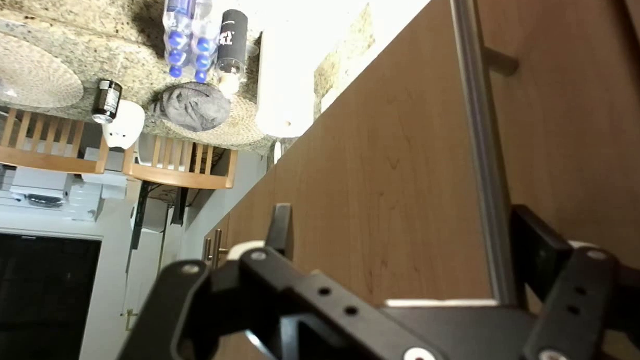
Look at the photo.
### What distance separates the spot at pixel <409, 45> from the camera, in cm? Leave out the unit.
28.1

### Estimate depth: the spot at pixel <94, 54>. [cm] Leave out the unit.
104.8

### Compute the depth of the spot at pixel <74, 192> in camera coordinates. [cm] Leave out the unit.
428.6

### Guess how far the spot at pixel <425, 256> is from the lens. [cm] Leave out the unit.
22.8

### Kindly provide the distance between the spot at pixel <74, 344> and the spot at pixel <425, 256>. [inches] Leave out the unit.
188.9

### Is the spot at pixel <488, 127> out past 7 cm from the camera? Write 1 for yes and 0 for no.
1

